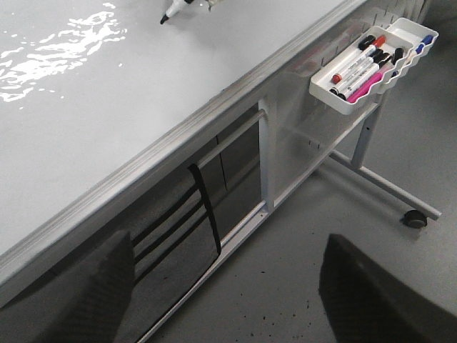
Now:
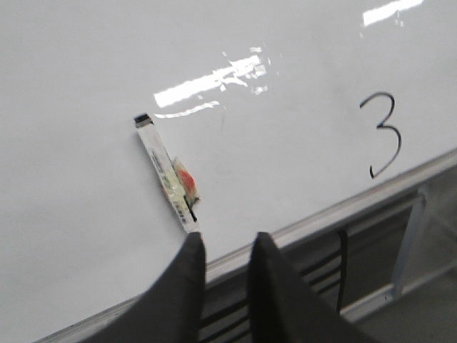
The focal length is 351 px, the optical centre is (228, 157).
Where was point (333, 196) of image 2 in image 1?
[157, 129]
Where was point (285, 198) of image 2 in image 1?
[98, 144]
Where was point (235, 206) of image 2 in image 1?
[30, 169]
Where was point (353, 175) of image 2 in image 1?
[173, 100]
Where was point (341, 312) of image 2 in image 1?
[222, 242]
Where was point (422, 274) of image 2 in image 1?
[288, 184]
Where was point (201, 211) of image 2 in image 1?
out of view
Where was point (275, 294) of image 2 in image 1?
on the gripper
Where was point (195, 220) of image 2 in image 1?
out of view
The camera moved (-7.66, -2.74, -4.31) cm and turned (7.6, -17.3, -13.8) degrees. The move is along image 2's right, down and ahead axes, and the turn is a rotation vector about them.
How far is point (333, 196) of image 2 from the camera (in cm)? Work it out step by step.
Same point in image 1: (157, 129)
Lens distortion: small
Corrected for the turn = (157, 129) rotated by (-7.6, 17.3, 13.8) degrees = (266, 172)
Disparity in x = 266 − 333 = -67 px
Pixels from centre = 266 − 228 = 38 px
Depth = (focal length × move right − pixels from centre × move ahead) / disparity = (351 × (-7.66) − 38 × (-4.31)) / (-67) = (-2688.66 − (-163.78)) / (-67) = -2524.88 / (-67) = 37.7 cm
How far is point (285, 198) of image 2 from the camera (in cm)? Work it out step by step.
Same point in image 1: (98, 144)
Lens distortion: small
Corrected for the turn = (98, 144) rotated by (-7.6, 17.3, 13.8) degrees = (210, 173)
Disparity in x = 210 − 285 = -75 px
Pixels from centre = 210 − 228 = -18 px
Depth = (focal length × move right − pixels from centre × move ahead) / disparity = (351 × (-7.66) − (-18) × (-4.31)) / (-75) = (-2688.66 − 77.58) / (-75) = -2766.24 / (-75) = 36.9 cm
